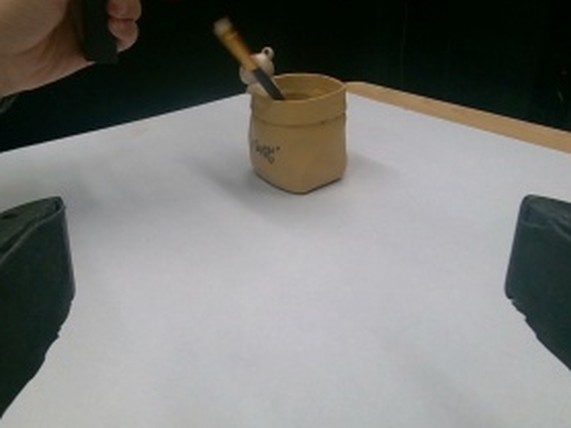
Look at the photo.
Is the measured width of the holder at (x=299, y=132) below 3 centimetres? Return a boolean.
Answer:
False
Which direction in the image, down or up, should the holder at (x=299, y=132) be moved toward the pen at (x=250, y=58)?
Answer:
Up.
